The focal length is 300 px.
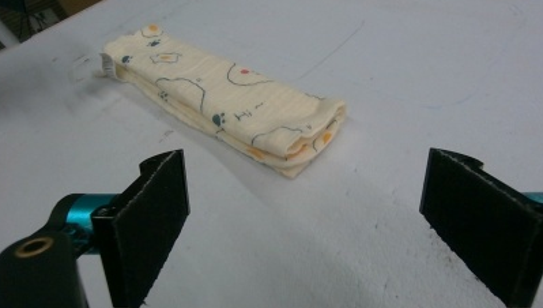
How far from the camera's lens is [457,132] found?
20.3cm

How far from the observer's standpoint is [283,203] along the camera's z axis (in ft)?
0.636

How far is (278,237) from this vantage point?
0.179 m

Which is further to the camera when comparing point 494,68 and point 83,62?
point 83,62

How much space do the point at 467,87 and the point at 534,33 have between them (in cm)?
9.6

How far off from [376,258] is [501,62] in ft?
0.666

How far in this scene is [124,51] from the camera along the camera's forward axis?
1.050 ft

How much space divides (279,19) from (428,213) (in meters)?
0.323

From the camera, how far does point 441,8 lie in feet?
1.007

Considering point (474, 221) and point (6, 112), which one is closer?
point (474, 221)

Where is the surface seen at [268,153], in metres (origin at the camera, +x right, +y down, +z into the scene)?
(-0.002, 0.000, 0.202)

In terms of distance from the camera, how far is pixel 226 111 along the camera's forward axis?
22.4 centimetres

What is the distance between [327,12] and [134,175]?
277 mm

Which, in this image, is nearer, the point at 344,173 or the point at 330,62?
the point at 344,173

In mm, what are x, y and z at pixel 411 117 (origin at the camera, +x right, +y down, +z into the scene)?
(105, -27, 220)

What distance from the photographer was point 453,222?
0.273 feet

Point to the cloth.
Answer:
[222, 91]

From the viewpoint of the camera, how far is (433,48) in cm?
26.8
